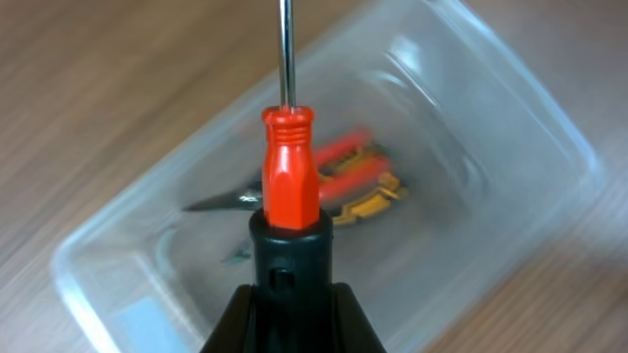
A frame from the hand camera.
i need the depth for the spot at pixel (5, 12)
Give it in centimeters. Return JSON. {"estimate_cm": 34.1}
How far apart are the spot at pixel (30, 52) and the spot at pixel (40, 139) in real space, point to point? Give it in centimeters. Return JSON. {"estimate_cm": 8.5}
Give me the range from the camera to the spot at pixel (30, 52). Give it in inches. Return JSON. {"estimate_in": 13.3}
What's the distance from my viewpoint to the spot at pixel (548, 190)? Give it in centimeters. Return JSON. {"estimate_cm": 34.7}
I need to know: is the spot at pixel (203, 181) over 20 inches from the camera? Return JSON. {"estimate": false}
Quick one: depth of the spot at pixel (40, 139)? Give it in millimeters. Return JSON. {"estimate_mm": 330}
